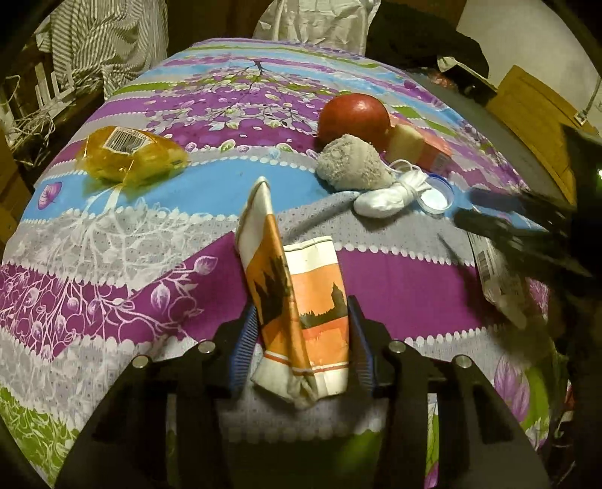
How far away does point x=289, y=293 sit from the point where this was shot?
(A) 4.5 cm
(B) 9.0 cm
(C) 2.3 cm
(B)
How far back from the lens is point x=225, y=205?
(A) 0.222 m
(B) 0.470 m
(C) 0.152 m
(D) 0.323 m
(C)
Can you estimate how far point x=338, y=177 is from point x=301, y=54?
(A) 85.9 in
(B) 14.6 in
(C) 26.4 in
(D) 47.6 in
(C)
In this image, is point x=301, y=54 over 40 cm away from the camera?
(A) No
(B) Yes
(B)
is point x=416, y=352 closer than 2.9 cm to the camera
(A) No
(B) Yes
(A)
